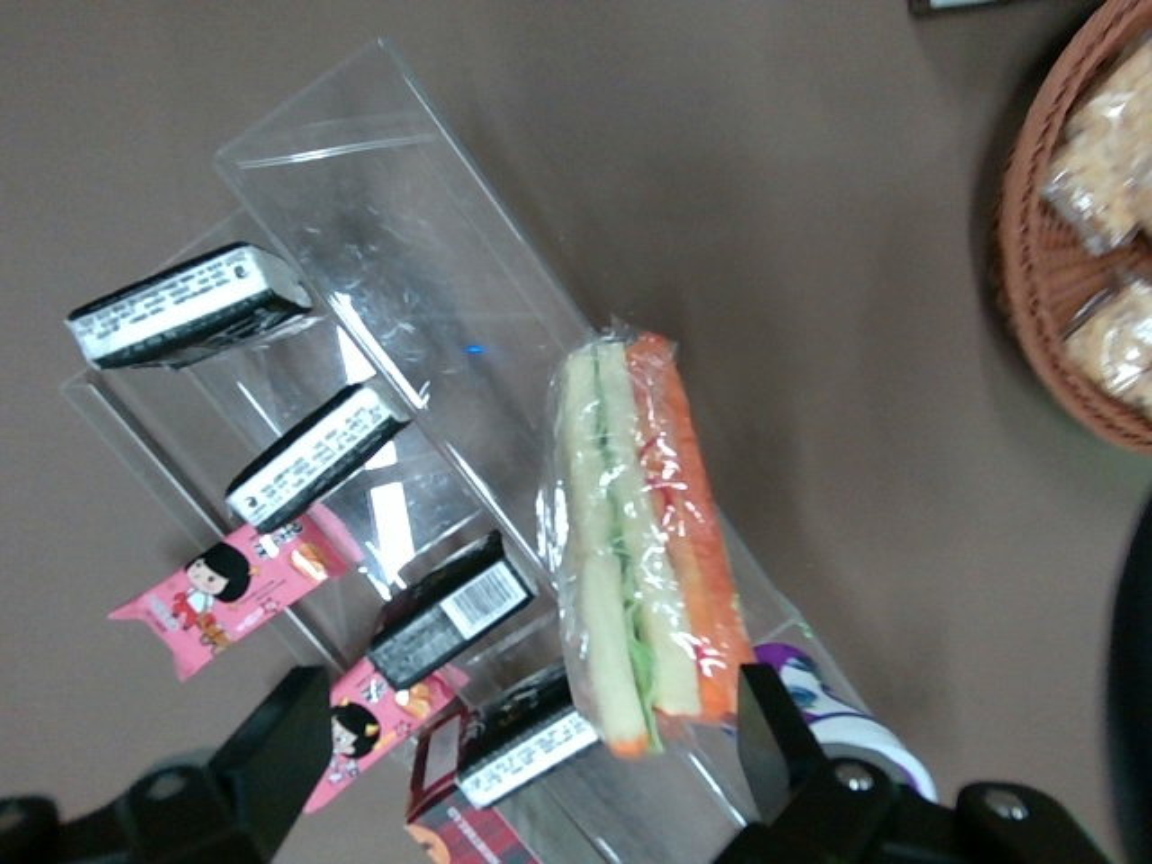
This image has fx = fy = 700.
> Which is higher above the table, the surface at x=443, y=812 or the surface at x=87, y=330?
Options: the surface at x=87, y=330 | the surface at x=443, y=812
the surface at x=87, y=330
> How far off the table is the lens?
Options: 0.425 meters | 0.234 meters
0.425 meters
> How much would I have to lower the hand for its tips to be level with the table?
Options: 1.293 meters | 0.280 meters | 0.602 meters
0.280 meters
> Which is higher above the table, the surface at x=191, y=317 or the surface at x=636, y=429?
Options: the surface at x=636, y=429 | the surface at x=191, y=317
the surface at x=636, y=429
